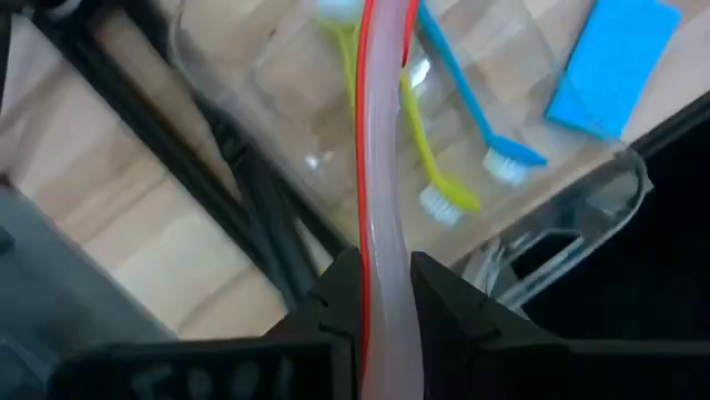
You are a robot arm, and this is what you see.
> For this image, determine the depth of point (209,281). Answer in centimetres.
About 31.4 cm
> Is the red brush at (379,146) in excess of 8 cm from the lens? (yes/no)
Yes
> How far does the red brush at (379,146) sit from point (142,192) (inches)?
About 10.1 in
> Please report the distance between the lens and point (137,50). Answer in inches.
About 10.3 in
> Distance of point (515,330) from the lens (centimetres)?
About 6.1 cm
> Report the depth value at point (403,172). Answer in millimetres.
About 303 mm
